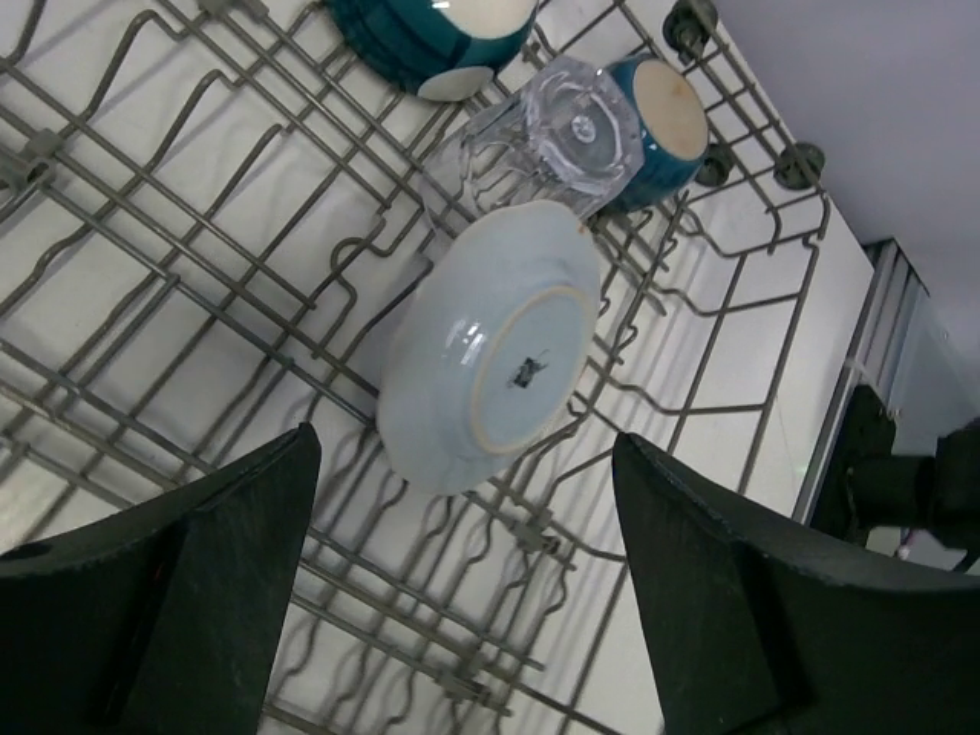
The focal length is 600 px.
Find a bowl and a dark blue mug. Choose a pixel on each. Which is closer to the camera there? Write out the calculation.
Bowl: pixel (487, 351), depth ≈ 24.2 cm
Dark blue mug: pixel (665, 100), depth ≈ 33.8 cm
Depths: 24.2 < 33.8
Answer: bowl
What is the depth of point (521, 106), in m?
0.259
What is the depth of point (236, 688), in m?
0.103
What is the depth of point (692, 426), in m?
0.433
